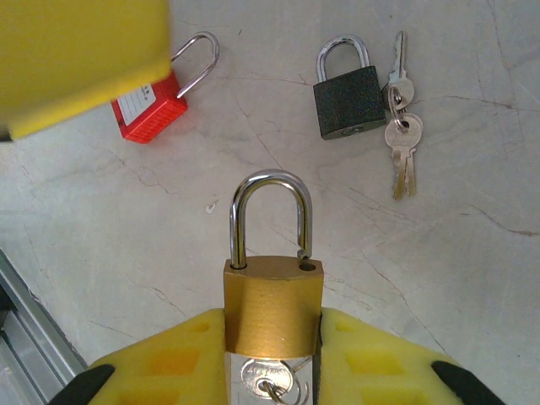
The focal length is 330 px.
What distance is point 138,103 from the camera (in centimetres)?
21.5

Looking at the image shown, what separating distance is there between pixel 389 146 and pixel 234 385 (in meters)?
0.158

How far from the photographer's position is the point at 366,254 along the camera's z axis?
0.537ft

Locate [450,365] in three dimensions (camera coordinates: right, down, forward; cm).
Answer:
(3.5, 3.1, 6.2)

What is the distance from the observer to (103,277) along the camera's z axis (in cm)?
25.0

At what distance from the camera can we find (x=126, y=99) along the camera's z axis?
0.723ft

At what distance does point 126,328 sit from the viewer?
0.236 m

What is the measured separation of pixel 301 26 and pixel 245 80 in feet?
0.144

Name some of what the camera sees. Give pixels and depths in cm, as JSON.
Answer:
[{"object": "padlock", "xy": [272, 297], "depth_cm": 7.9}]

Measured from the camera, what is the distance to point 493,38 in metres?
0.144

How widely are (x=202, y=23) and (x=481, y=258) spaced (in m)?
0.213

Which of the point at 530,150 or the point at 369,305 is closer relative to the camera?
the point at 530,150

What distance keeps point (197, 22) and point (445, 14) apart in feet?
0.496

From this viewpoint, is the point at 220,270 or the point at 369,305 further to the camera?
the point at 220,270

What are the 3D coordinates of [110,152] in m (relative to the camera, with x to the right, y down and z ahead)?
(-0.121, -0.040, 0.255)

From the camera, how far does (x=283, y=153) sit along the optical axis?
187 millimetres

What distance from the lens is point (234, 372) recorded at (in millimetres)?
194

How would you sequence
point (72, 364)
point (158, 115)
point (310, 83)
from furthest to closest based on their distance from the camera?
point (72, 364)
point (158, 115)
point (310, 83)
